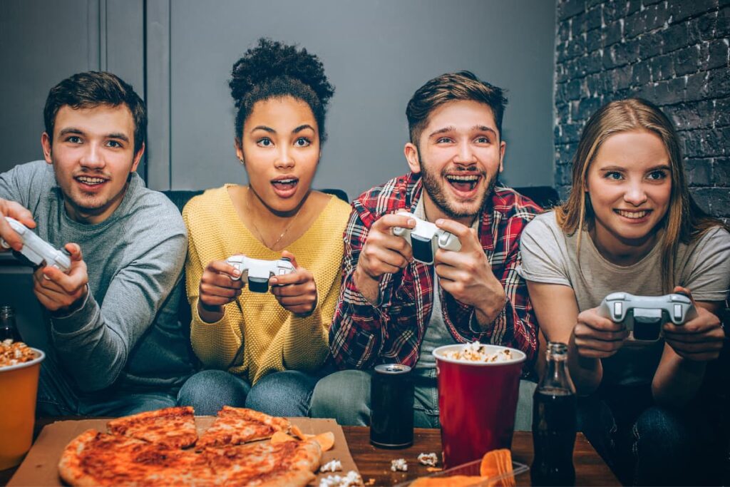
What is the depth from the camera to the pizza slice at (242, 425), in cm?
135.7
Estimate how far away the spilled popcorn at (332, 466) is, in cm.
120.4
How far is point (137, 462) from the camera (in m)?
1.181
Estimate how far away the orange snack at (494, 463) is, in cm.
115.4
